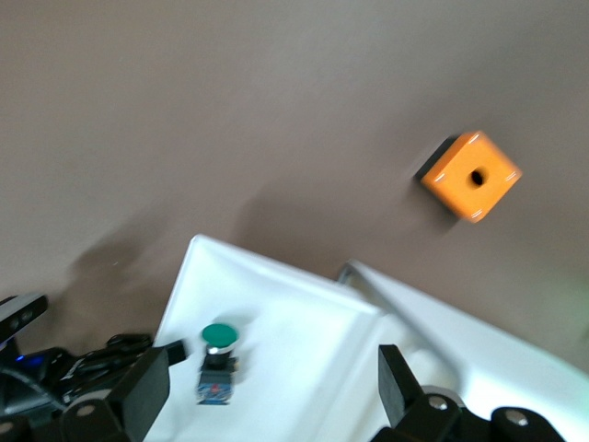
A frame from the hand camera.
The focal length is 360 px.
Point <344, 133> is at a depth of 44.8 centimeters.
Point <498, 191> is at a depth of 41.3 centimeters.
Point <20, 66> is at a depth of 40.5 centimeters.
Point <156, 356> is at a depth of 13.8 centimeters.
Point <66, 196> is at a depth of 43.5 centimeters.
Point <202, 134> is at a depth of 43.5 centimeters.
